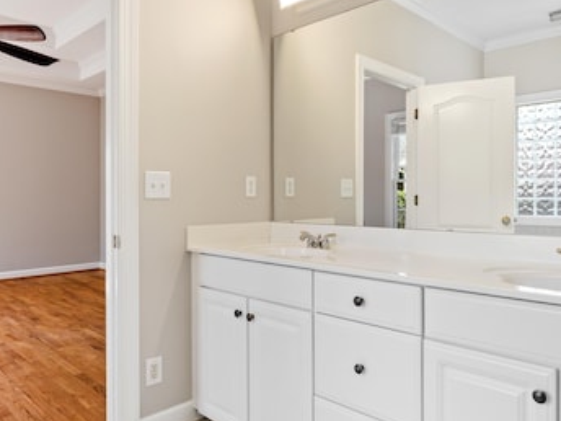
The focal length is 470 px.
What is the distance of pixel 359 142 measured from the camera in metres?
2.21

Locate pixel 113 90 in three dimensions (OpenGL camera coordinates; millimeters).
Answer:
(-686, 502, -2028)

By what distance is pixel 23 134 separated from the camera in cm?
632

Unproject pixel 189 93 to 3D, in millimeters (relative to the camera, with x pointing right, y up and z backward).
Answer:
(-414, 551, -2250)

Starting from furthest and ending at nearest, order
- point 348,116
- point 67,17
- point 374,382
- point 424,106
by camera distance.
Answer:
point 67,17 → point 348,116 → point 424,106 → point 374,382

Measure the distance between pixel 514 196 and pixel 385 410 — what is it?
35.2 inches

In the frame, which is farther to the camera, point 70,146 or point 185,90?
point 70,146

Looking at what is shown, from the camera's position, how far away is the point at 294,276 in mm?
1713

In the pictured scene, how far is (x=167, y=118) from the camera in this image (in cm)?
217

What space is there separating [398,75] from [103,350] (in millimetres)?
2746

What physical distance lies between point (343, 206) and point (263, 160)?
1.85 ft

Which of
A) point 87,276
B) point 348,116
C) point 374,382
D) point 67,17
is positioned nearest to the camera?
point 374,382

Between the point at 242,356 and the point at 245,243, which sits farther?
the point at 245,243

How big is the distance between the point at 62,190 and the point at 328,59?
5.39m

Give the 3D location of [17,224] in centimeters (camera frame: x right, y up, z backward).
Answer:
(-331, -17, -634)

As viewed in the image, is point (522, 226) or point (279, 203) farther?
point (279, 203)

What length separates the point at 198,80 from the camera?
2283 millimetres

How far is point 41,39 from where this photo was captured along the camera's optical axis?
3686 mm

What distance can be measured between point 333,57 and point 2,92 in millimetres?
5355

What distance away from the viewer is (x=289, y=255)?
1.94 m

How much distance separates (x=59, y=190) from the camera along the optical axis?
6.66 m

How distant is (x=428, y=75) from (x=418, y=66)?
7 centimetres

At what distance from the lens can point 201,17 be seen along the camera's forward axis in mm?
2294
